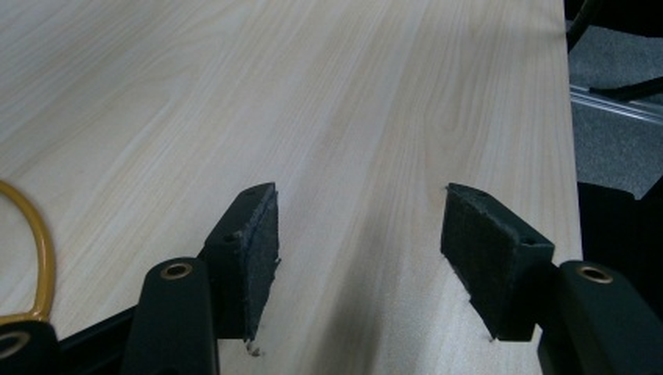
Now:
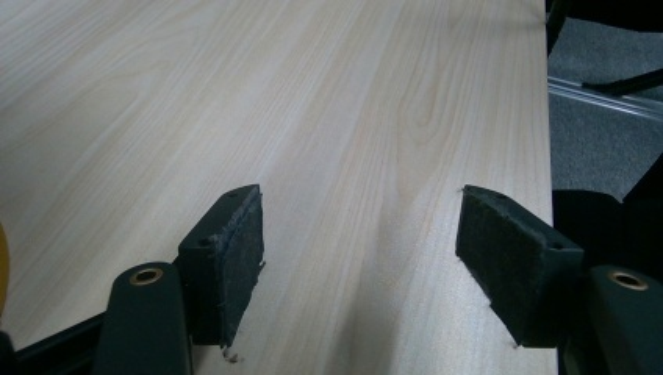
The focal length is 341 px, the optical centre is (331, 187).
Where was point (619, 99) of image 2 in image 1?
[626, 103]
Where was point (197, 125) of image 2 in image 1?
[229, 128]
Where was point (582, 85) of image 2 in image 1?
[589, 89]
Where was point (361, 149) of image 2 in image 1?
[390, 153]
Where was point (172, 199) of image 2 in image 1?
[208, 200]
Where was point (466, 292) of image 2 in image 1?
hidden
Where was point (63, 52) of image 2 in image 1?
[95, 55]
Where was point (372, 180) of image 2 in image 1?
[402, 184]
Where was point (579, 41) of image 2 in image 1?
[586, 46]
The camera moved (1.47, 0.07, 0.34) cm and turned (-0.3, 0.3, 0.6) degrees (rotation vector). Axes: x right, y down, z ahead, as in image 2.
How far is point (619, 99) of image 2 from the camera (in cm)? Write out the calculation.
In image 1: (626, 103)
Lens distortion: small
With the camera's turn undone = (626, 103) rotated by (0.3, -0.3, -0.6) degrees = (622, 98)
Parallax in x = 622 - 619 = 3 px, too small to triangulate
Depth ≈ 128.4 cm
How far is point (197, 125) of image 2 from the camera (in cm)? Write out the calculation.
In image 1: (229, 128)
Lens distortion: small
With the camera's turn undone = (229, 128) rotated by (0.3, -0.3, -0.6) degrees = (226, 127)
Parallax in x = 226 - 197 = 29 px
Pixels from centre = 226 - 331 = -105 px
Depth = (focal length × move right - pixels from centre × move ahead) / parallax = (341 × 1.47 - (-105) × 0.34) / 29 = (501.27 - (-35.7)) / 29 = 536.97 / 29 = 18.5 cm
